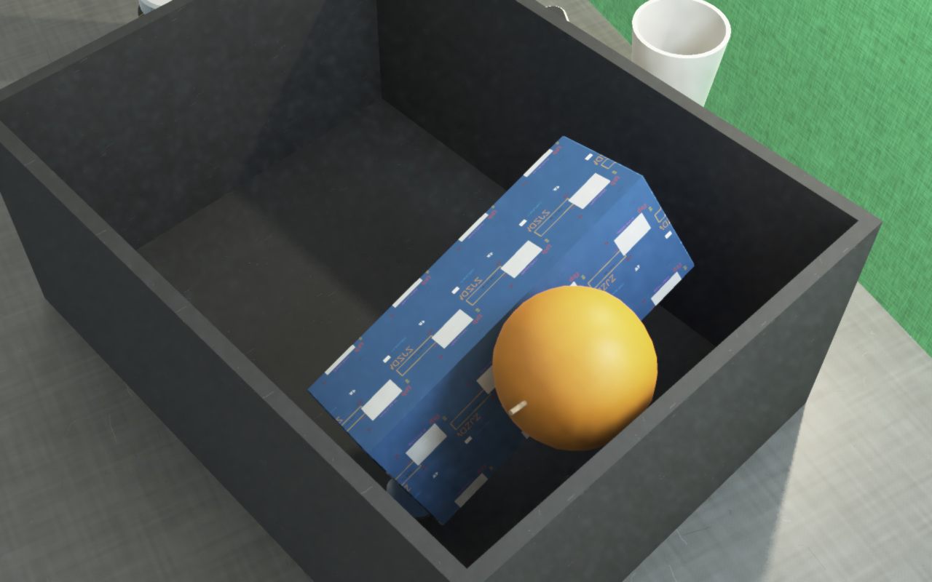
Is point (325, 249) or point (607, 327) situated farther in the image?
point (325, 249)

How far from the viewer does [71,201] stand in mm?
621

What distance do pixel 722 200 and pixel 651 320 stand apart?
0.124 m

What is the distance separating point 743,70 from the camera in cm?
131.0

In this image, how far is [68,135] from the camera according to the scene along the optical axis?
71.8 cm

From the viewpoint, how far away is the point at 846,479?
71.8cm

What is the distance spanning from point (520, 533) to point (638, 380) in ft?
0.318

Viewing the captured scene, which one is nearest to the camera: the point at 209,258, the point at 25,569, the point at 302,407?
the point at 25,569

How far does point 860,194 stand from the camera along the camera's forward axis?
3.972 ft

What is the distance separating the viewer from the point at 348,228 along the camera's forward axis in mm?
835

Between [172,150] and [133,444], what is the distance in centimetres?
19.6

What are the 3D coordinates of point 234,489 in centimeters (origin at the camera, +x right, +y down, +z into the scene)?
(-13.3, 11.5, 69.1)

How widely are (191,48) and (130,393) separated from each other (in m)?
0.219

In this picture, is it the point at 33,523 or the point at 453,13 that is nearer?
the point at 33,523

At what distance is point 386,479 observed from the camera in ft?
2.331

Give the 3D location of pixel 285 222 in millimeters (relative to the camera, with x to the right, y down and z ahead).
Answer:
(-126, -48, 837)

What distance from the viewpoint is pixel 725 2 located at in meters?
1.293
